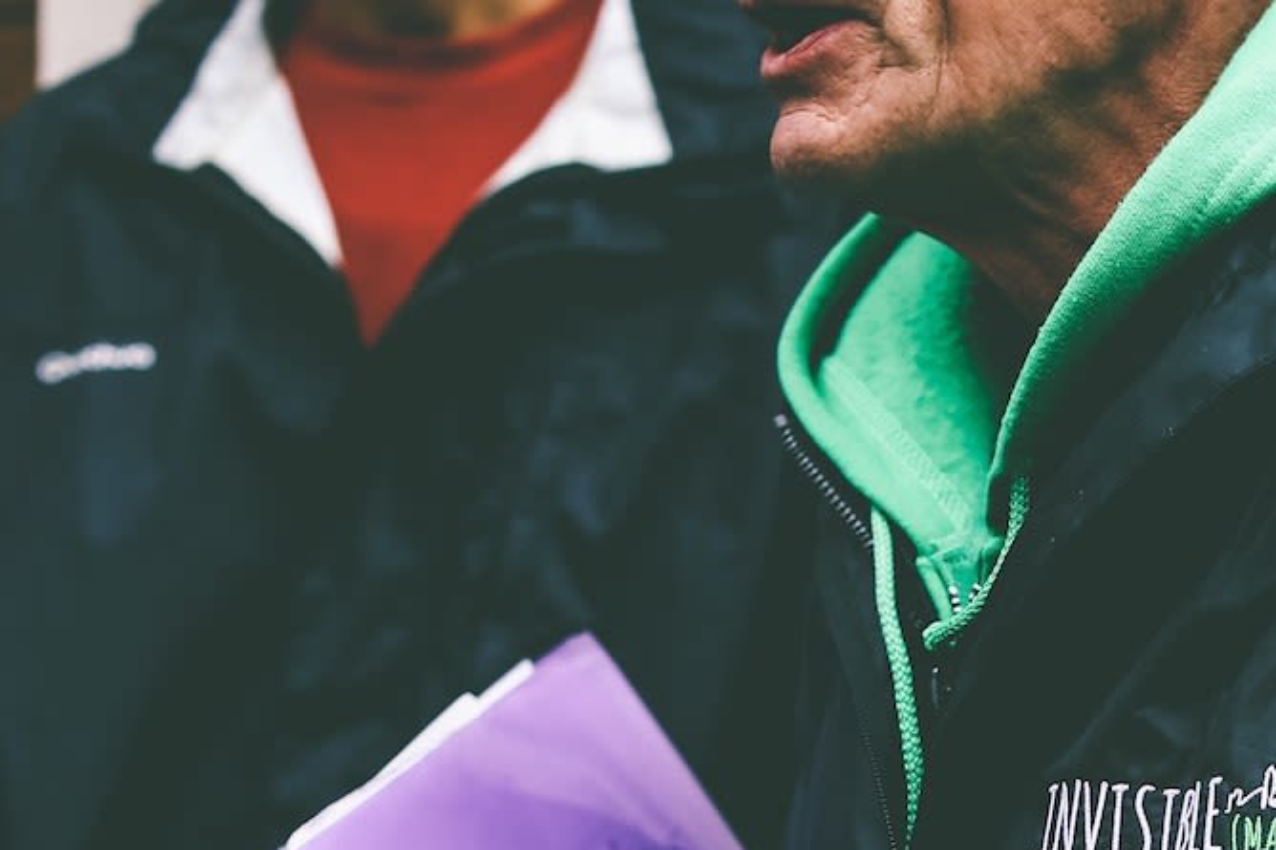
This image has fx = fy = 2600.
(1) the surface at 734,222 vs the green drawstring cord at 927,640, which is further away
Tell me briefly.
Solution: The surface at 734,222 is deeper.
(2) In this picture, how far from the camera is the surface at 127,742? Round it. Tell me briefly.
Solution: Maybe 105 centimeters.
(3) What depth does the camera see the surface at 1234,316 at? Round it. Tell me briefly.
Solution: Looks like 75 centimeters.
(4) How far does the camera sit from the surface at 1183,849? Round it. Tell me briefly.
Solution: Estimated at 74 centimeters.
